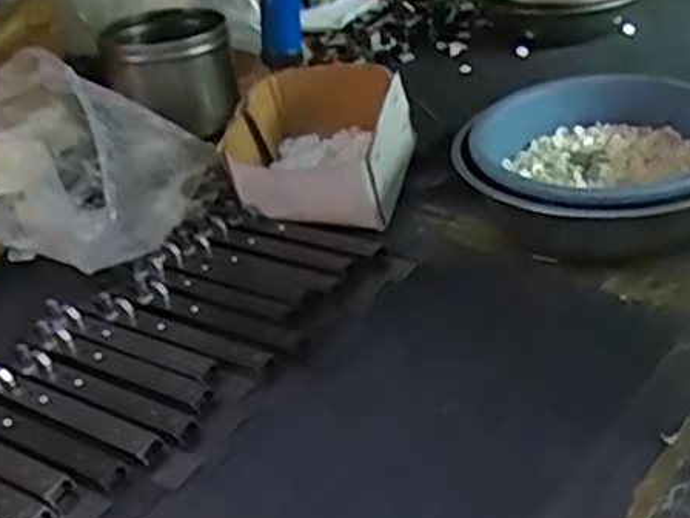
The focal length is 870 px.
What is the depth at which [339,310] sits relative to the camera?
61.5 cm

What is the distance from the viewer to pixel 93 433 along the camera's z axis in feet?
1.722

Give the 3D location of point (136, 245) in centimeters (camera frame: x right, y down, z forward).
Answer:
(-15.4, -1.0, 64.5)

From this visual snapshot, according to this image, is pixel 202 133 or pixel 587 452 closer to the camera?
pixel 587 452

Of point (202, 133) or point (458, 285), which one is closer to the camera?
point (458, 285)

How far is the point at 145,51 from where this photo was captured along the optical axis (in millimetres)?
870

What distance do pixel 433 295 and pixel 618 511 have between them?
219 mm

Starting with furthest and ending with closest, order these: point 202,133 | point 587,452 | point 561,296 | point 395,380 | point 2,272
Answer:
point 202,133
point 2,272
point 561,296
point 395,380
point 587,452

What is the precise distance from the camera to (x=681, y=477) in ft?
1.498

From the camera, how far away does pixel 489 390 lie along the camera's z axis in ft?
1.742

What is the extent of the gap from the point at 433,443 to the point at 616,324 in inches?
6.49

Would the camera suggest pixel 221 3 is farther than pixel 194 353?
Yes

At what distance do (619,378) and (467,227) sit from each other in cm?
22.6

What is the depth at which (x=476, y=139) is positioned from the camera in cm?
70.4

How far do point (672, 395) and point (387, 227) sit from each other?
275 millimetres

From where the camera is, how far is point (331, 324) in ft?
1.969

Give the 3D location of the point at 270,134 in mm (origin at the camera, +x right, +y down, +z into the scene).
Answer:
(-68, -112, 788)

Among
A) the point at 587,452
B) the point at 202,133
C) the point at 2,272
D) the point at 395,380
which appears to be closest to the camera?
the point at 587,452

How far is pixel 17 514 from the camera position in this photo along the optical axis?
0.474 metres

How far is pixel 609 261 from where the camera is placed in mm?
622

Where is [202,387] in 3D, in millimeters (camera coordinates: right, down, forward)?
(-90, 81, 552)

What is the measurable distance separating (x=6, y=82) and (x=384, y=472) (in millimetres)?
408

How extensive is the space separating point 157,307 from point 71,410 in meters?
0.116
